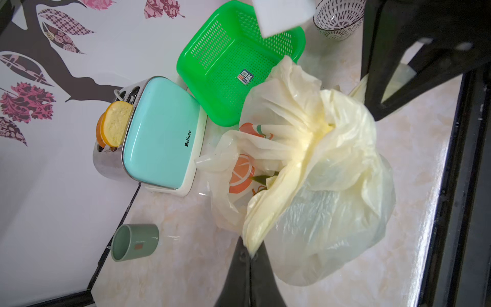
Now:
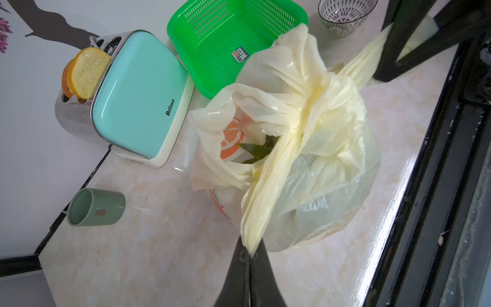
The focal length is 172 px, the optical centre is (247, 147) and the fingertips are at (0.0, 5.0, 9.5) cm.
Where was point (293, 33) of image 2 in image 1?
[281, 66]
